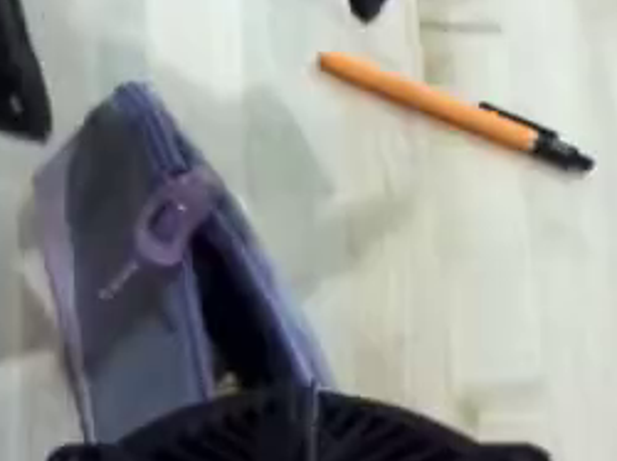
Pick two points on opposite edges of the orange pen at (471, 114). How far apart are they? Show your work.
True span ≈ 14.6 cm
Edges: (319, 54), (592, 163)
Span in pixels = √((592 - 319)² + (163 - 54)²) = 294 px
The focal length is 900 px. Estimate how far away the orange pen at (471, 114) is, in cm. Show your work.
Distance from the camera = focal length · true span / span in pixels = 900 · 14.6 / 294 = 44.7 cm
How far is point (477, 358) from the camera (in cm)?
41.5
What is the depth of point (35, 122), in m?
0.219
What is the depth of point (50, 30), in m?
0.411
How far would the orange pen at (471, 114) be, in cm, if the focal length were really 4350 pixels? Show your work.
Distance from the camera = focal length · true span / span in pixels = 4350 · 14.6 / 294 = 216.0 cm
